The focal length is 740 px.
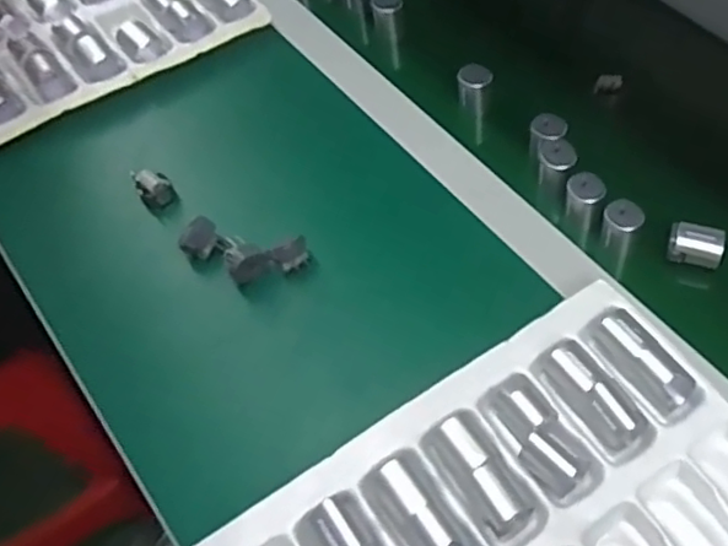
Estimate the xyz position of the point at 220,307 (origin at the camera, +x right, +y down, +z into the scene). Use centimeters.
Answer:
(-10.2, 2.6, 59.7)

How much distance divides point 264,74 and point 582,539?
47.1cm

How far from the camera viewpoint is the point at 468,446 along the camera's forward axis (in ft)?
1.477

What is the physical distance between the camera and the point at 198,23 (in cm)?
73.3

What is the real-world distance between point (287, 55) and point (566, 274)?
1.102 ft

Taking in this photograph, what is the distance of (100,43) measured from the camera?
28.34 inches

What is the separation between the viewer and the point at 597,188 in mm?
554

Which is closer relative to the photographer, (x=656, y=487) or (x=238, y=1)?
(x=656, y=487)

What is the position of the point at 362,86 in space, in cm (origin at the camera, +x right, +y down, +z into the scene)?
(0.3, -16.6, 66.9)

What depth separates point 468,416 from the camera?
1.541 feet

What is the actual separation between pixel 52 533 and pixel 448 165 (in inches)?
32.30

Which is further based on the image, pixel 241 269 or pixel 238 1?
pixel 238 1

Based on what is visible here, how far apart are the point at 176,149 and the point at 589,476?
0.416 metres

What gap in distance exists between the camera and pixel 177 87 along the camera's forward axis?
691mm

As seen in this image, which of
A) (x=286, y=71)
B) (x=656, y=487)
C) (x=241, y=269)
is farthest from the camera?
(x=286, y=71)

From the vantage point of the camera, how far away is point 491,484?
0.436 meters

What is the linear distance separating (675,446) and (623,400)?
0.148 feet

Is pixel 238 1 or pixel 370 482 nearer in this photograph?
pixel 370 482

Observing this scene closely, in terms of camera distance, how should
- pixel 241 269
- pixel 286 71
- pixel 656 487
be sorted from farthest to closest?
pixel 286 71
pixel 241 269
pixel 656 487

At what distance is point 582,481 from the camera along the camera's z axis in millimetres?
447

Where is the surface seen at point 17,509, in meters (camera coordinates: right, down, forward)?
(-0.525, 0.372, 1.315)

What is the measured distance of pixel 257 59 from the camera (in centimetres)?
69.7

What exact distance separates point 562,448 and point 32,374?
27.74 inches
